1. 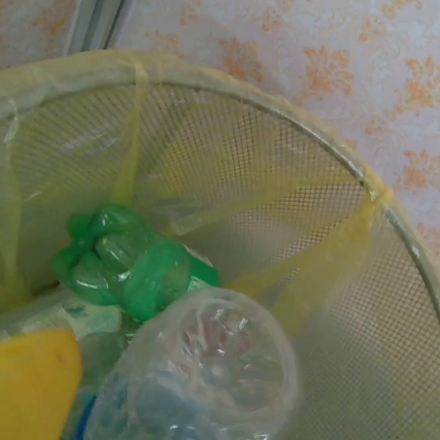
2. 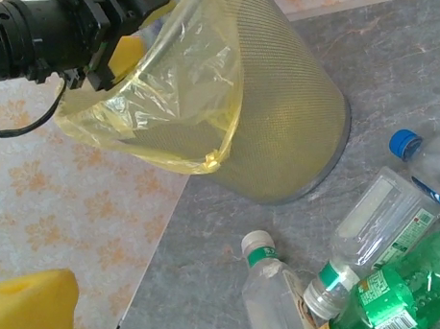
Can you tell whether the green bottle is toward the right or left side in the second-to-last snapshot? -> left
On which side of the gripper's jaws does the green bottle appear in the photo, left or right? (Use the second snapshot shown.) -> right
